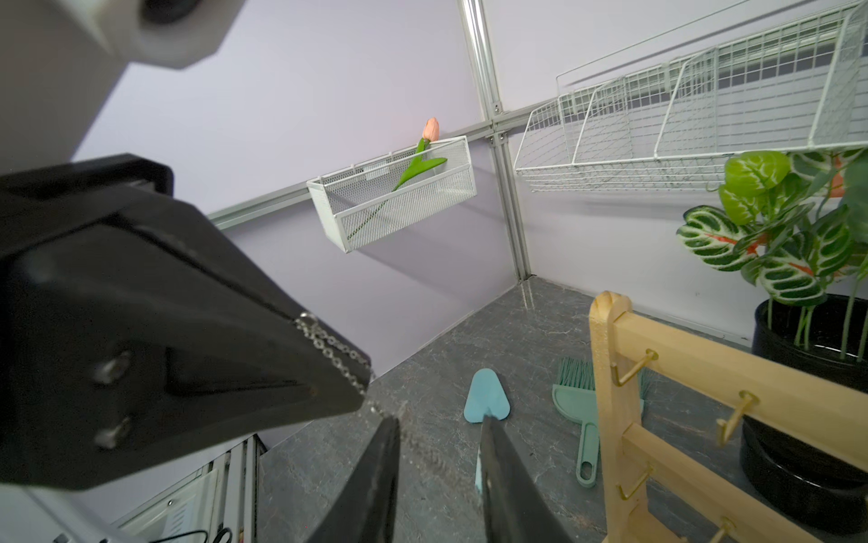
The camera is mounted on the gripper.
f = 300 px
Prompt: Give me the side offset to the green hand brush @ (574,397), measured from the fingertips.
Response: Probably 20.6 centimetres right.

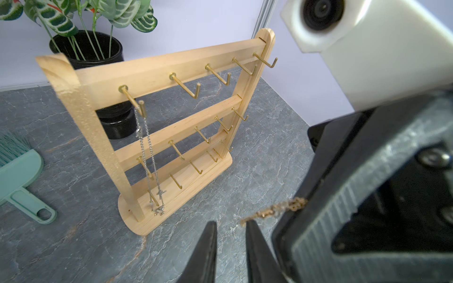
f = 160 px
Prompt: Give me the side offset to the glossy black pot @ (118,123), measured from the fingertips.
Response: Probably 23.5 centimetres left.

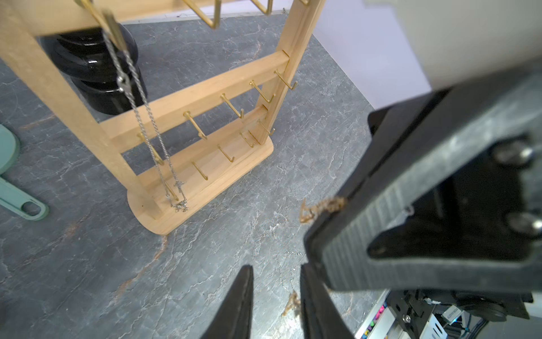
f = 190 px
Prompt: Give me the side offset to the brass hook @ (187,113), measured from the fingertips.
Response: Probably 7.8 centimetres left.

